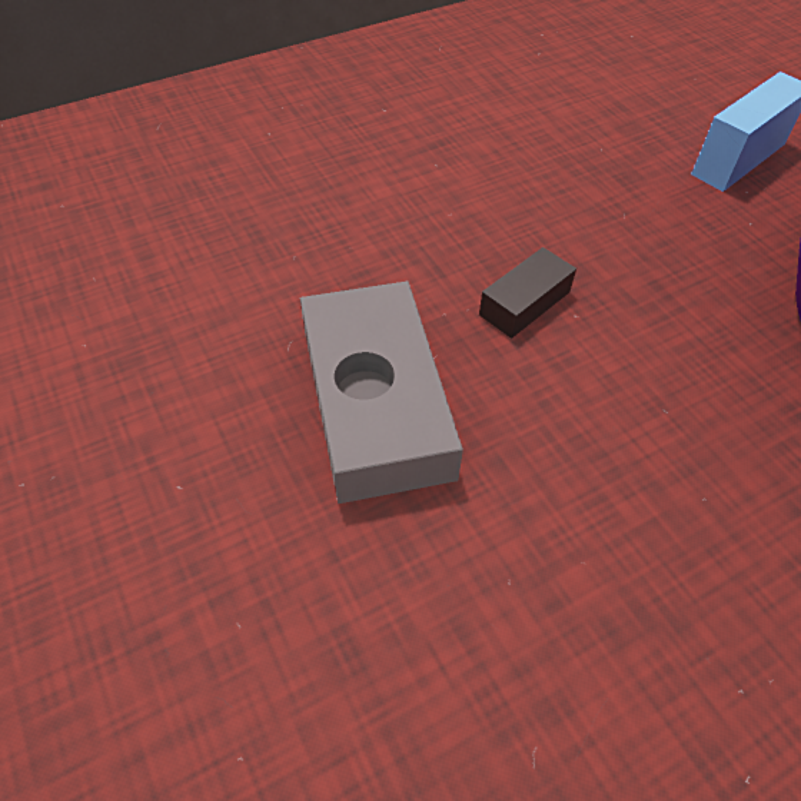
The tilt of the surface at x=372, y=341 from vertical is 90 degrees.
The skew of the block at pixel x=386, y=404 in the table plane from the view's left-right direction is 77 degrees.
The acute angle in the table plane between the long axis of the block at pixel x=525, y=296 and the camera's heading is 45 degrees.
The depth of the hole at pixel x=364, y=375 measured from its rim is 13 mm.
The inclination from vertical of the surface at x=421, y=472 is 0 degrees.
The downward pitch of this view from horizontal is 54 degrees.
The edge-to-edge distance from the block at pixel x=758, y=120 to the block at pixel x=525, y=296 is 124 mm.
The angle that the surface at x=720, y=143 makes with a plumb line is 0 degrees.
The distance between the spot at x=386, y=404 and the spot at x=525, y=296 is 92 mm.
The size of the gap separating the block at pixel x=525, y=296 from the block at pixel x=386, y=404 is 34 mm.
